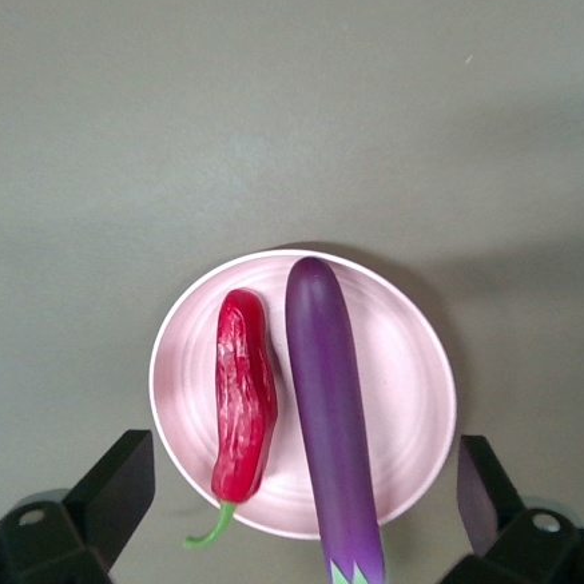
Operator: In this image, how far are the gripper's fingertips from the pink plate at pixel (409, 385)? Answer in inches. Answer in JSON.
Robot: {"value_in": 7.0}
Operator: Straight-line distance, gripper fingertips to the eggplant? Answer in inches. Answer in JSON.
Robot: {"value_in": 5.5}
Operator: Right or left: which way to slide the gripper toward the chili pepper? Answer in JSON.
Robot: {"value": "left"}
